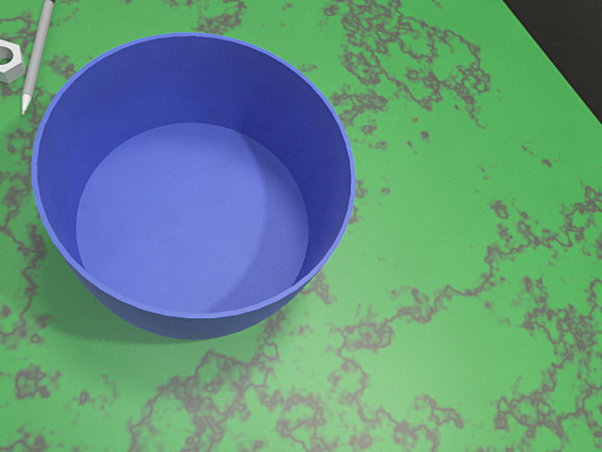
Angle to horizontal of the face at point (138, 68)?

89°.

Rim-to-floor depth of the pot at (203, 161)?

9.2 centimetres.

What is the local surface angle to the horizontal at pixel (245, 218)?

0°.

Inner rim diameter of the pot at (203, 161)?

17.4 centimetres.

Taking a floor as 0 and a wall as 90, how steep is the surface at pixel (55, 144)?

89°.

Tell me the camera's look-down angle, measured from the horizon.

65°.

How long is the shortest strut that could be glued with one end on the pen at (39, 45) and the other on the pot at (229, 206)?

6.3 centimetres.

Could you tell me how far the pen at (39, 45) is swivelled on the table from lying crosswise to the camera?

89°.

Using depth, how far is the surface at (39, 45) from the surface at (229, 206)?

18.9 centimetres.

